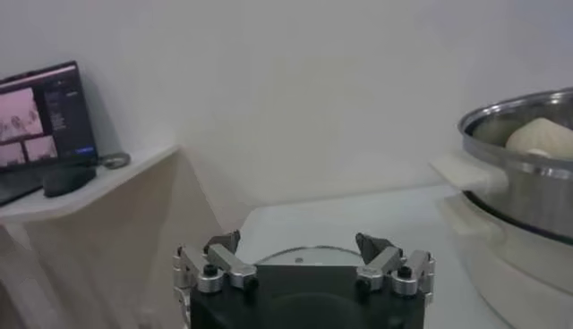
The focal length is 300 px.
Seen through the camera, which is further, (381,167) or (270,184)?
(270,184)

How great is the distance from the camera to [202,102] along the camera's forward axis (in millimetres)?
725

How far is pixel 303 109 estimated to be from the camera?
0.686m

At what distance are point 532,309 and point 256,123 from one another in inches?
23.10

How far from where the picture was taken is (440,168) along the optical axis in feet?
1.044

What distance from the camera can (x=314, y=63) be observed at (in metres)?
0.651

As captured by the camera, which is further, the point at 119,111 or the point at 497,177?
the point at 119,111

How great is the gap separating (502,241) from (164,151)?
2.221ft

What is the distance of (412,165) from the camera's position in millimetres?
680

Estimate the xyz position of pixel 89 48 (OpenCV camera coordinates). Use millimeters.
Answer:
(-502, -295, 735)

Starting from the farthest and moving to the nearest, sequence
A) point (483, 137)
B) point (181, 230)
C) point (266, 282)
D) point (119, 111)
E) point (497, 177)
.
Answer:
1. point (181, 230)
2. point (119, 111)
3. point (483, 137)
4. point (497, 177)
5. point (266, 282)

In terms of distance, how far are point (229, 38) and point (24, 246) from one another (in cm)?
102.0

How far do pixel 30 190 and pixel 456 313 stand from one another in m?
0.771

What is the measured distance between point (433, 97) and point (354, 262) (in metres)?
0.395

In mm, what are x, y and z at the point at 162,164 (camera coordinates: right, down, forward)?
(-343, -2, 802)

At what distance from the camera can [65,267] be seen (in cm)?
100.4

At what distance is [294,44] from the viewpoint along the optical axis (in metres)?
0.646

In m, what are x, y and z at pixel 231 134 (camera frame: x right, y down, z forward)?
(-0.141, -0.078, 0.737)

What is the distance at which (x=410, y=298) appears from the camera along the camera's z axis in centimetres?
14.0

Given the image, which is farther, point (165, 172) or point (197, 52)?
point (165, 172)

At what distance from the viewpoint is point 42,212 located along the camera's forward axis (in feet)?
1.540

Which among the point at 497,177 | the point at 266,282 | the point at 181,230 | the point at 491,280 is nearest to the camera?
the point at 266,282

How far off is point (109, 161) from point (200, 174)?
0.220 metres
